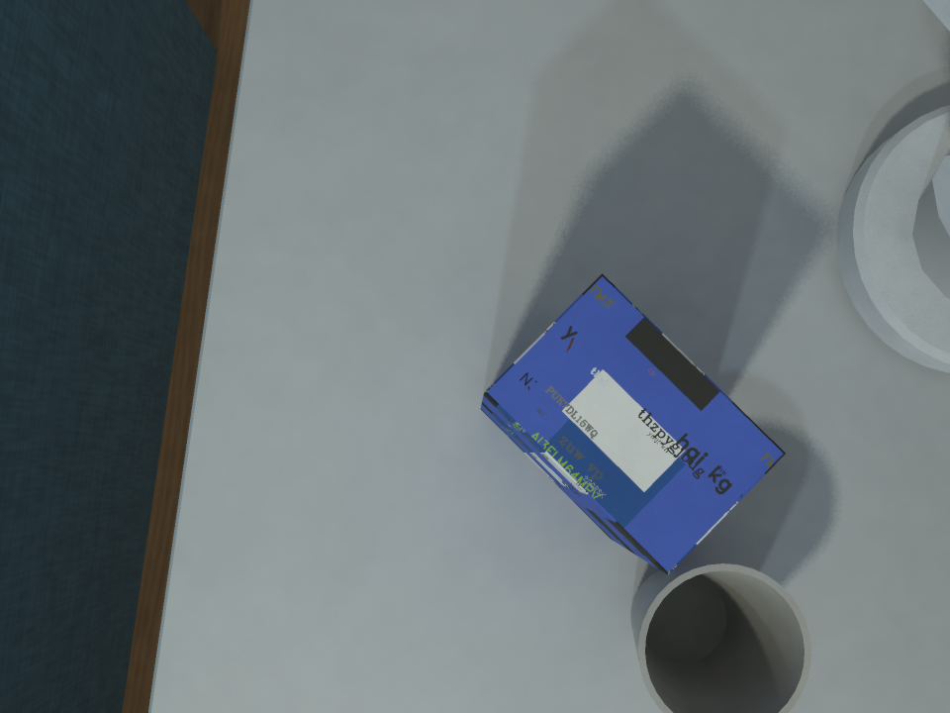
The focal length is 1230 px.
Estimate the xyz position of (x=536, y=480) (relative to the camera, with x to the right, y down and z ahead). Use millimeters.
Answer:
(32, 64, 635)

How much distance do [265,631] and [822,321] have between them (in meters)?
0.331

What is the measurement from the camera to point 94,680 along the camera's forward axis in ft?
3.949

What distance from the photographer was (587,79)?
65.2 cm

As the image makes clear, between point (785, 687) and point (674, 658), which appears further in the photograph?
point (674, 658)

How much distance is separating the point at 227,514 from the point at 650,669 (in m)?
0.230

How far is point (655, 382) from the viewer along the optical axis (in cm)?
45.4

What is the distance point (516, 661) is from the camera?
628 millimetres

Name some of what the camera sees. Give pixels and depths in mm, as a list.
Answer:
- cup (719,641): 625 mm

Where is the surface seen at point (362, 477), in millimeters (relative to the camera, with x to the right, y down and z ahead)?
(-58, 63, 635)

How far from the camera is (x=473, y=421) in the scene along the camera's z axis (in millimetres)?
637

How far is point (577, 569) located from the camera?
0.632 metres

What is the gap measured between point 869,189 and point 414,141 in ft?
0.768

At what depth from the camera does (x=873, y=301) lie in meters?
0.611

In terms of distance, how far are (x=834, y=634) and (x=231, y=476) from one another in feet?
1.055

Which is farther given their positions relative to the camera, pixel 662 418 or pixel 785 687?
pixel 785 687

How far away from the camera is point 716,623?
62.6cm

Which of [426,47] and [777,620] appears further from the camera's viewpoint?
[426,47]
